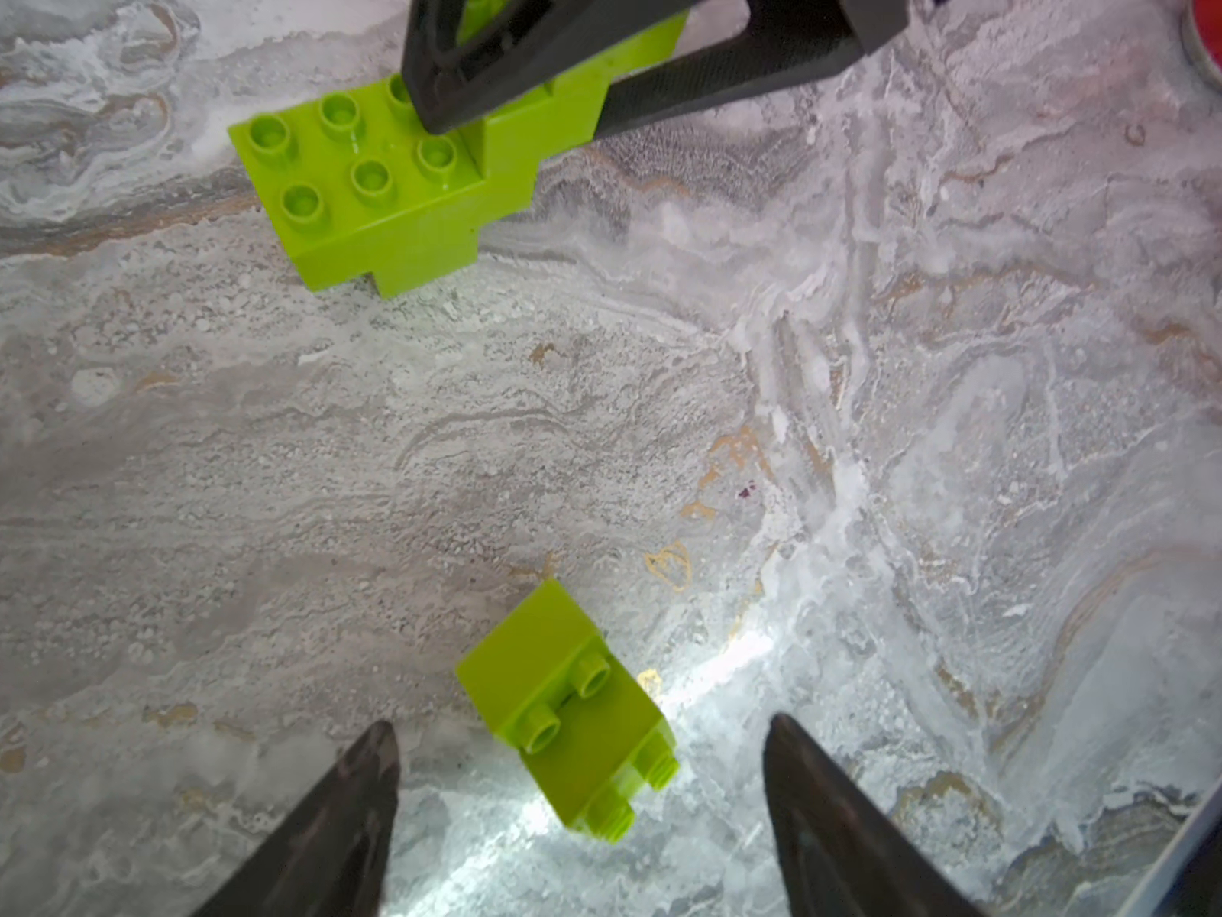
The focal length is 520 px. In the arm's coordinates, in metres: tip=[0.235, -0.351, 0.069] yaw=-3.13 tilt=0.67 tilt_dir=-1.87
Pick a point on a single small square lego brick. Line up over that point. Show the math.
Single small square lego brick: pixel (568, 716)
Spot straight below the gripper: (558, 698)
Gap right in the picture ≈ 0.003 m
Gap up in the picture ≈ -0.005 m
Picture right, in the arm's axes = (cos(yaw), sin(yaw)) = (cos(-3.13), sin(-3.13)) = (-1.000, -0.012)
Picture up, in the arm's axes = (-sin(yaw), cos(yaw)) = (0.012, -1.000)
Move = gap right × picture right + gap up × picture up = 0.003 × (-1.000, -0.012) + (-0.005) × (0.012, -1.000) = (-0.003, 0.005) m
New position = tip + move = (0.235, -0.351) + (-0.003, 0.005) = (0.232, -0.346) m
Distance to move = √((-0.003)² + 0.005²) = 0.006 m
Already lined up (within 0.02 m)? 0.006 < 0.02, so yes
